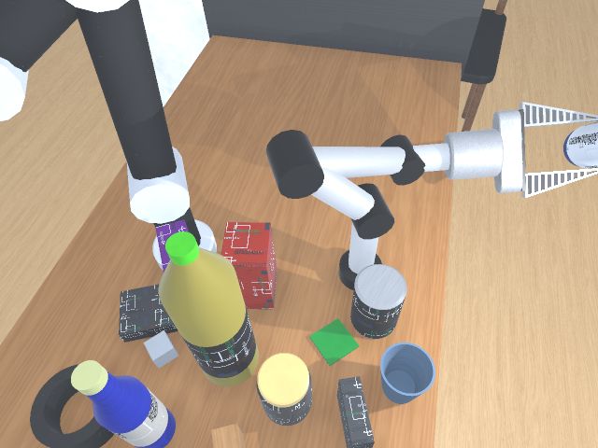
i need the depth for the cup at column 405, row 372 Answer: 660 mm
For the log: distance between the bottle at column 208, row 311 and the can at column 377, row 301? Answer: 249 mm
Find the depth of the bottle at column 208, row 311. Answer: 475 mm
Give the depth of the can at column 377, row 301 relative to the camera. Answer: 615 mm
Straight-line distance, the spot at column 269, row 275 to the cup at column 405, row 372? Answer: 248 mm
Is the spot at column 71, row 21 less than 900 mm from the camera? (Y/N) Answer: Y
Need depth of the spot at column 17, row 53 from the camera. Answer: 441 mm
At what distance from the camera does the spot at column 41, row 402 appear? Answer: 609 mm
